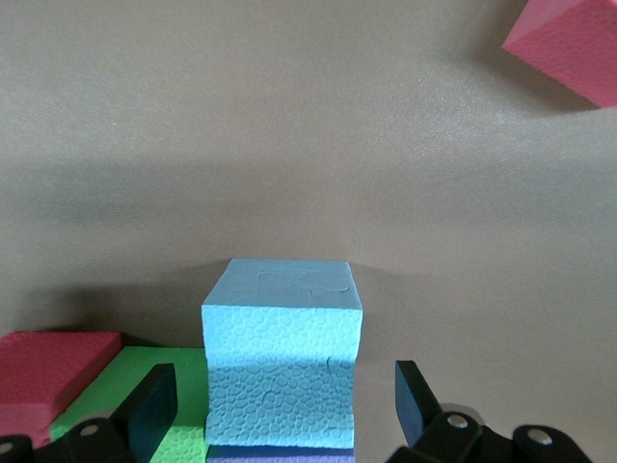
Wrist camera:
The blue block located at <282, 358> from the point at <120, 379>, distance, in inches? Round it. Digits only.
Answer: 3
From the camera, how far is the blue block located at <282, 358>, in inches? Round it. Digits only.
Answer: 5
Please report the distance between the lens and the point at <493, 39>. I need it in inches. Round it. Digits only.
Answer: 7
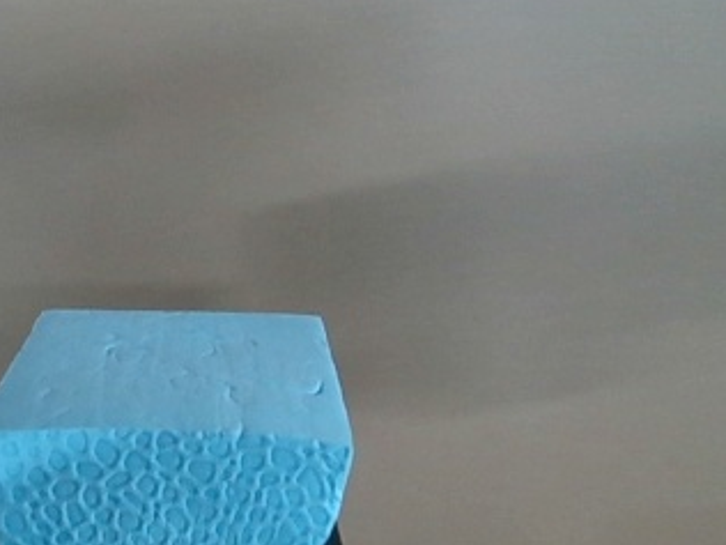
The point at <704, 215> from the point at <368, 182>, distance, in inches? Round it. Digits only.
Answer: 4
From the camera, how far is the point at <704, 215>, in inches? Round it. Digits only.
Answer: 10
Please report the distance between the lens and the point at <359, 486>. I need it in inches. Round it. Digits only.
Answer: 11
